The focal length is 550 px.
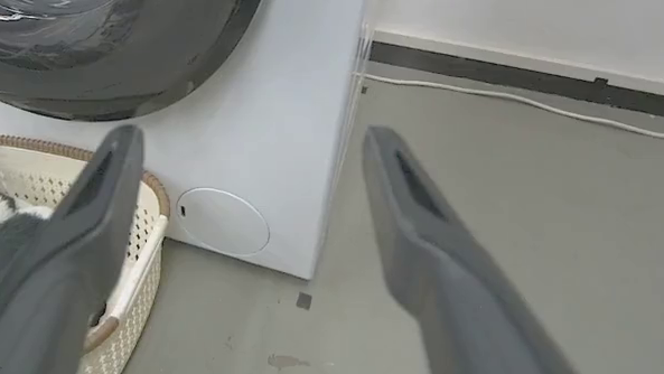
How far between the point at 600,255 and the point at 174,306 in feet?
1.837

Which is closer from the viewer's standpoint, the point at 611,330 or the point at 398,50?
the point at 611,330

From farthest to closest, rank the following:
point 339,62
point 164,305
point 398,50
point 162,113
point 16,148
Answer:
point 398,50, point 164,305, point 16,148, point 162,113, point 339,62

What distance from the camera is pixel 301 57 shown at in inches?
17.95

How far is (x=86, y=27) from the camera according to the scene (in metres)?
0.446

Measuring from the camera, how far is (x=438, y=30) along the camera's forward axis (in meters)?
1.007

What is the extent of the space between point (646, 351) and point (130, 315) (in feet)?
1.913

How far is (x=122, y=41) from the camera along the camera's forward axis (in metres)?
0.433

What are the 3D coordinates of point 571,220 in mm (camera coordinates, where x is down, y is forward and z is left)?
(42, 851, -331)

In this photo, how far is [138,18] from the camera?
41.8 cm

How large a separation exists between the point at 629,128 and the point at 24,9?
0.959 metres

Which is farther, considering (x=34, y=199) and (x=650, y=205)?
(x=650, y=205)

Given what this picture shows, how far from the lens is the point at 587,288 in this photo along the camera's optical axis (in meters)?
0.769

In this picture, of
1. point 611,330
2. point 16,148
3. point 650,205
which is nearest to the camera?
point 16,148

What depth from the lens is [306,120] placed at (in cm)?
50.3

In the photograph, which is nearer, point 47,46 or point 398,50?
point 47,46

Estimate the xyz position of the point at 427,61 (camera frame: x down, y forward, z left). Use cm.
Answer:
(-23.6, 105.0, -17.6)

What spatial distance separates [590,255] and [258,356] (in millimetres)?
464

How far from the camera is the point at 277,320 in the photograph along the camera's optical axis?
67.1 centimetres

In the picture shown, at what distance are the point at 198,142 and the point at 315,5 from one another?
0.668 ft

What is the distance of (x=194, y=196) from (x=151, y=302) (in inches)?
4.80

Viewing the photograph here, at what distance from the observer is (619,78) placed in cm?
100.3

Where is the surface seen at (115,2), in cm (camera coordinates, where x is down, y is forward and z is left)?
(-15.4, 42.8, 18.0)
